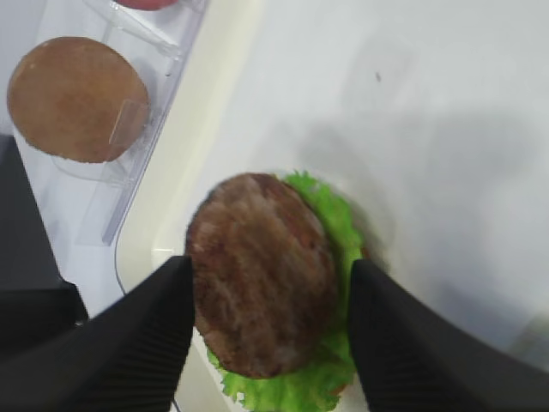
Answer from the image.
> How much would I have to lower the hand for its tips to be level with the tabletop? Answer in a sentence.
The tips are 0.075 m up.
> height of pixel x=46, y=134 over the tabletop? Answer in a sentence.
It's 0.069 m up.
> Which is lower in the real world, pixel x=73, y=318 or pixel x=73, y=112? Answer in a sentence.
Pixel x=73, y=318 is lower.
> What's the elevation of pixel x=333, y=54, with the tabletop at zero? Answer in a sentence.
It's 0.000 m up.
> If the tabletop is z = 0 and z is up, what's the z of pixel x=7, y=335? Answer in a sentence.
Its height is 0.052 m.
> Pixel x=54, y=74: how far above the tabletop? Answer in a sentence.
Its height is 0.073 m.
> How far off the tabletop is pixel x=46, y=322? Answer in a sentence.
It's 0.020 m up.
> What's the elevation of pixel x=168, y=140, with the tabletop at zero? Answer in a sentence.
It's 0.017 m up.
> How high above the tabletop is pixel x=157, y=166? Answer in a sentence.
It's 0.018 m up.
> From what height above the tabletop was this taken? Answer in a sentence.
It's 0.162 m up.
